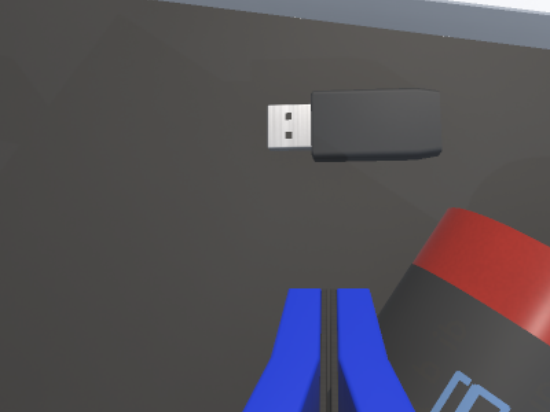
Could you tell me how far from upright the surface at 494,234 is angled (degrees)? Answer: 46°
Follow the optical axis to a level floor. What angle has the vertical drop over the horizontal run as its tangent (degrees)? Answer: 81°
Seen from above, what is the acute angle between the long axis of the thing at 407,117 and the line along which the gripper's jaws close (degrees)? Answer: 1°
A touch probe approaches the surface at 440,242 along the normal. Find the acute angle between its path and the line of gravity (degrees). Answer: 71°
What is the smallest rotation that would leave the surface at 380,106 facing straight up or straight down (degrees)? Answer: 0°
